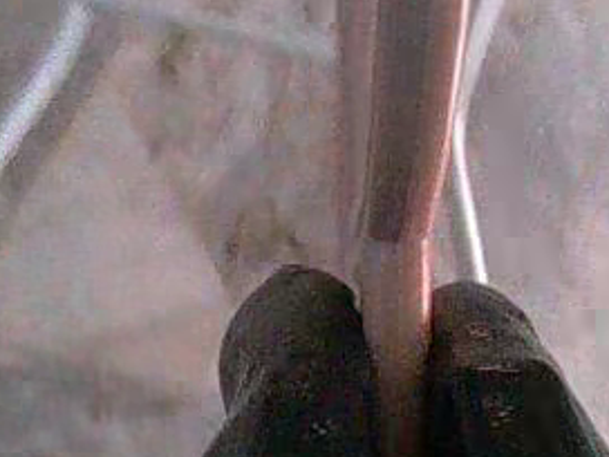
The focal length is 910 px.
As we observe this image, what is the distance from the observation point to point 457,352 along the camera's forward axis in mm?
76

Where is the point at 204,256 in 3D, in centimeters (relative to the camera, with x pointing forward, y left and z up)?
(82.2, 9.0, -2.7)

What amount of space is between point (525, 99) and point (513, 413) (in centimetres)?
92.3

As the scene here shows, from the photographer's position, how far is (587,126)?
0.948 metres

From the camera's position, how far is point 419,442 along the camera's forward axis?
0.078 metres

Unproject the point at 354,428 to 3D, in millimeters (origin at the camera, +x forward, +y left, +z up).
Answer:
(65, -4, -15)

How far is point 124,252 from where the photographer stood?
81.3 cm

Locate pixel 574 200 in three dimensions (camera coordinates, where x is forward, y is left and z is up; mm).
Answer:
(898, -268, 27)

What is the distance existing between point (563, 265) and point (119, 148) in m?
0.436

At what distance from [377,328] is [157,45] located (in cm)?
89.0

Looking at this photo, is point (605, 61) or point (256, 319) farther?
point (605, 61)

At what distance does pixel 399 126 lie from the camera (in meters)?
0.078

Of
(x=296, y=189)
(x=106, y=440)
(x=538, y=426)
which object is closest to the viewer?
(x=538, y=426)

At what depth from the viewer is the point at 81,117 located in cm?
87.8

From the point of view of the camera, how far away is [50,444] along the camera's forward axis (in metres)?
0.715

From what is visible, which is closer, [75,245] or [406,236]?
[406,236]

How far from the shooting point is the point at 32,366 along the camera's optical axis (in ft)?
2.453

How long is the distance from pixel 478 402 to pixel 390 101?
2.6 cm

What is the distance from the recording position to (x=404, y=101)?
7.7 centimetres

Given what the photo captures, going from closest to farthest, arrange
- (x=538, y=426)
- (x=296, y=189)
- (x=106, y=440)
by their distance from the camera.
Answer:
(x=538, y=426) < (x=106, y=440) < (x=296, y=189)

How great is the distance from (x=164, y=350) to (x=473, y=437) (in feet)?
2.370

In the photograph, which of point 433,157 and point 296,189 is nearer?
point 433,157
